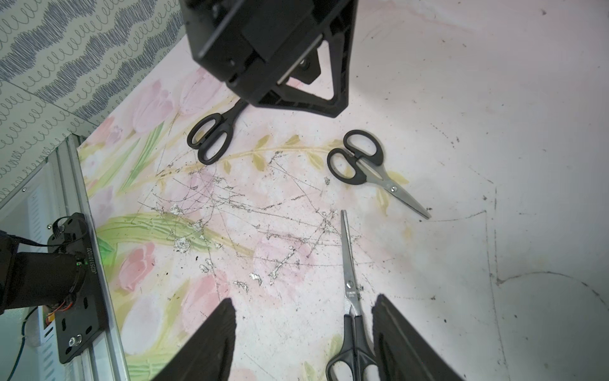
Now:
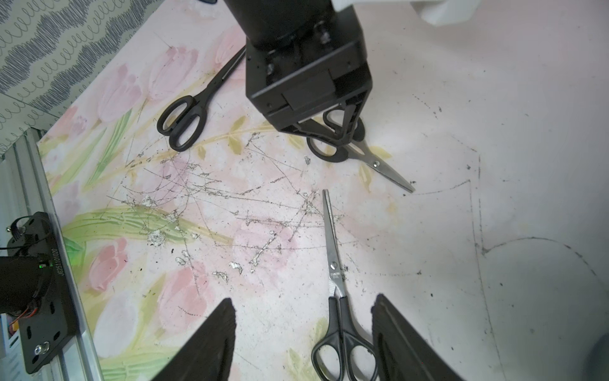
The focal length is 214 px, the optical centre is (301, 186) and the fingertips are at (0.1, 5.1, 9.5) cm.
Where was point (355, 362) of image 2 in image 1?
[367, 379]
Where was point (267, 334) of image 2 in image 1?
[284, 346]
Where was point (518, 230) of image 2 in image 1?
[534, 264]
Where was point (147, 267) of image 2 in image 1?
[172, 271]
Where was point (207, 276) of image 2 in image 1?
[228, 285]
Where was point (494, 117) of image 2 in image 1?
[511, 151]
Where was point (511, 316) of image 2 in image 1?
[525, 349]
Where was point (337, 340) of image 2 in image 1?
[351, 358]
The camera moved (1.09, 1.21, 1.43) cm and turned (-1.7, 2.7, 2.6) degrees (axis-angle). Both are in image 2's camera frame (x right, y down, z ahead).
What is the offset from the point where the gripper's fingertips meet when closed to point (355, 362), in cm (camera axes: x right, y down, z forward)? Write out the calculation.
Same point in image 1: (367, 379)
Lens distortion: small
Without the rotation = (367, 379) rotated by (1.7, -2.7, -2.6) degrees = (363, 362)
Disparity in x = 363 - 355 = 8 px, too small to triangulate
Estimated depth ~ 17.3 cm
Right of the camera ~ 4.4 cm
Down from the camera ~ 13.3 cm
Offset = (right, down, depth) - fingertips = (4.4, 13.3, 17.3) - (0.1, 5.1, 9.5) = (4.3, 8.2, 7.8) cm
If I closed now, would that point be between the fingertips? no
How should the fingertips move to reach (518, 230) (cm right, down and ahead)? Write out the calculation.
Same point in image 1: (534, 264)
Lens distortion: small, but non-square pixels can throw off triangulation
Estimated depth ~ 16.5 cm
Right of the camera ~ 16.8 cm
Down from the camera ~ 3.2 cm
Offset = (right, down, depth) - fingertips = (16.8, 3.2, 16.5) - (0.1, 5.1, 9.5) = (16.7, -1.9, 7.0) cm
If I closed now, would that point be between the fingertips? no
